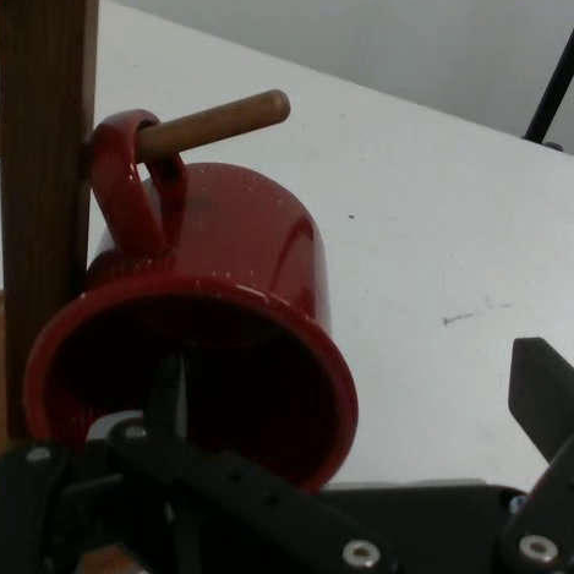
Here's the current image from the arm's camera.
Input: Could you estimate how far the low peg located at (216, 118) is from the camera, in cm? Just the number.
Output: 20.7
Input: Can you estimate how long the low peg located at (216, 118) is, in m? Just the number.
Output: 0.045
